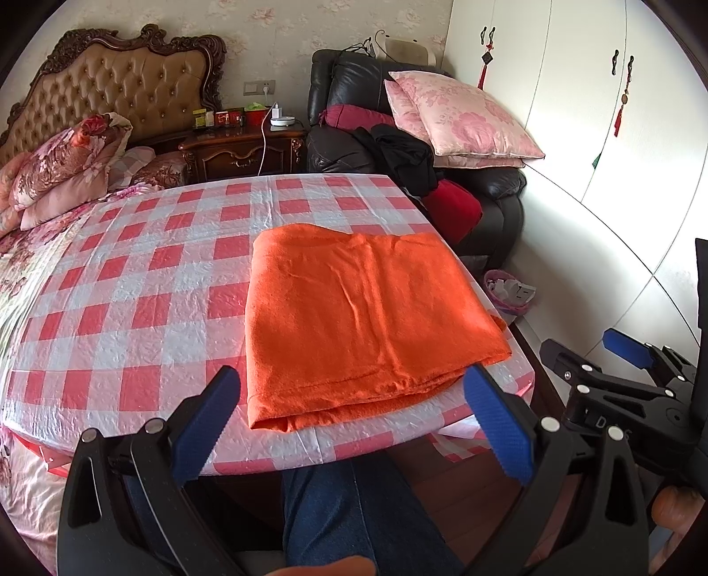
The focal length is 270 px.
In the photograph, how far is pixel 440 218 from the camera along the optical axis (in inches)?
33.54

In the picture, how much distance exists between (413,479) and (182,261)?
85.0cm

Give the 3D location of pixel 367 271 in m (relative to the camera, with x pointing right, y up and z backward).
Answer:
(0.018, 0.025, -0.339)

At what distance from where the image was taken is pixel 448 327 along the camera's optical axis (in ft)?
0.969

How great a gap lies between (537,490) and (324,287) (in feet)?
0.950

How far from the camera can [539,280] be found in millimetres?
1003

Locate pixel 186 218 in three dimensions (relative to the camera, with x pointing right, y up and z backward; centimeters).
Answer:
(-32.1, 14.1, -44.5)

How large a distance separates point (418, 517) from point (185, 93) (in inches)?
70.61

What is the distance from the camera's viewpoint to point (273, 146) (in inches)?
41.80

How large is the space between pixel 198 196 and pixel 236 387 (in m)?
0.561

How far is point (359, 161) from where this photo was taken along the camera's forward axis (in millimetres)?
809

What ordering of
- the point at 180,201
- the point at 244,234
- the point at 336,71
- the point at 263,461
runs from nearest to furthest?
the point at 263,461 → the point at 244,234 → the point at 180,201 → the point at 336,71

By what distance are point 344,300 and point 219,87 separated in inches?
61.26

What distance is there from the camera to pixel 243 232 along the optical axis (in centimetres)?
42.6

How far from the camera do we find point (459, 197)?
80.7cm

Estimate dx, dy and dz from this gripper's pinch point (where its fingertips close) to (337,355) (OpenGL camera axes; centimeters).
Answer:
(-1.4, -2.7, -13.1)

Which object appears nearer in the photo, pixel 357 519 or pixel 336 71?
pixel 357 519

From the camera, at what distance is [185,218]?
17.47 inches

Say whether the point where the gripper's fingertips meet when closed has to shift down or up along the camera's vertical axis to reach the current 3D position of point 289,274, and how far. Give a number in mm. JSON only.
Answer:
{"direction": "up", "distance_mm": 55}

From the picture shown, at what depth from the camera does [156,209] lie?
0.465m

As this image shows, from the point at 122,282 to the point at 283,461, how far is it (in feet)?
1.179

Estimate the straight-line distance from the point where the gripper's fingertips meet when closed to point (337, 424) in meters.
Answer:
0.139

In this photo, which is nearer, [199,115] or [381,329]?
[381,329]

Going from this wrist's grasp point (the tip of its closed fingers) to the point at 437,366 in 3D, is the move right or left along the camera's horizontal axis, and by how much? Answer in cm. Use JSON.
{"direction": "right", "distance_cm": 8.5}

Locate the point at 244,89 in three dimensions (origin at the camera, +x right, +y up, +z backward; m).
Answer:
(-0.606, 1.132, -1.131)

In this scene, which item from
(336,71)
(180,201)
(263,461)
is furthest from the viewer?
(336,71)

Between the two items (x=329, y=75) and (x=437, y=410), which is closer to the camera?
(x=437, y=410)
